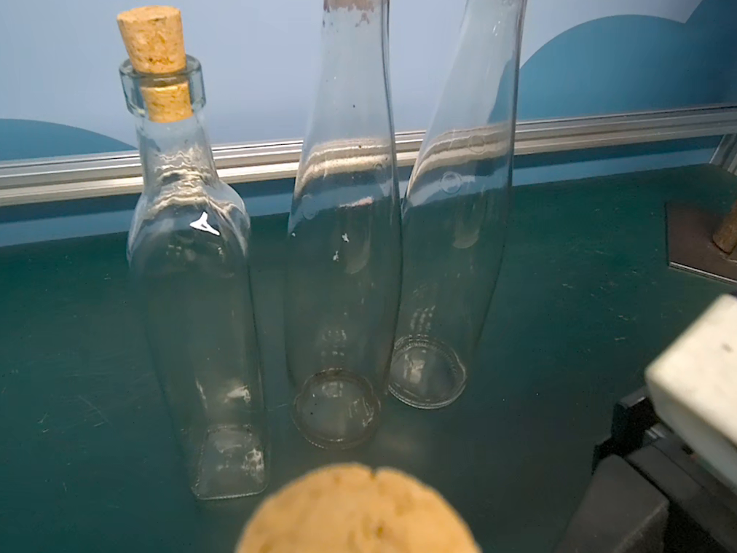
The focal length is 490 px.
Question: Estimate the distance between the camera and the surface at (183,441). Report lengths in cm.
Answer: The estimated depth of the surface at (183,441) from the camera is 27.8 cm.

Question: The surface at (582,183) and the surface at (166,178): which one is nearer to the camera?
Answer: Of the surface at (582,183) and the surface at (166,178), the lower depth value goes to the surface at (166,178).

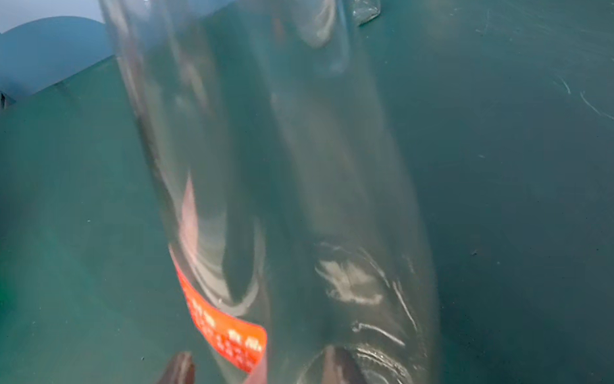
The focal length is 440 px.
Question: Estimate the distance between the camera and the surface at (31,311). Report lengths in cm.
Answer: The estimated depth of the surface at (31,311) from the camera is 32.2 cm.

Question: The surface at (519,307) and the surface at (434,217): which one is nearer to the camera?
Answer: Of the surface at (519,307) and the surface at (434,217), the lower depth value goes to the surface at (519,307).

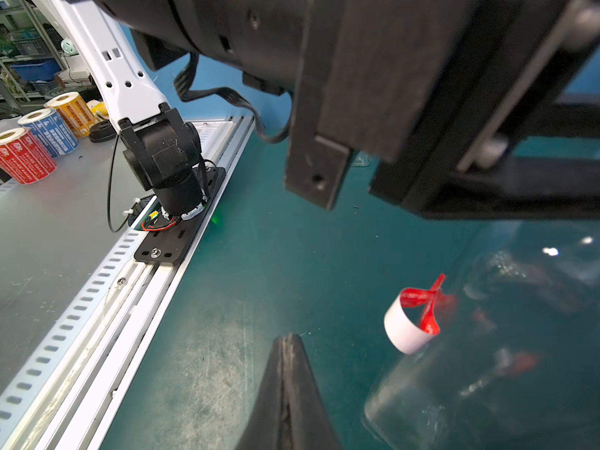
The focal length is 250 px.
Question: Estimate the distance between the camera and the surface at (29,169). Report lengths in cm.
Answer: The estimated depth of the surface at (29,169) from the camera is 48.3 cm.

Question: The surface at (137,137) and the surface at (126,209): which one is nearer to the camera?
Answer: Of the surface at (137,137) and the surface at (126,209), the lower depth value goes to the surface at (137,137).

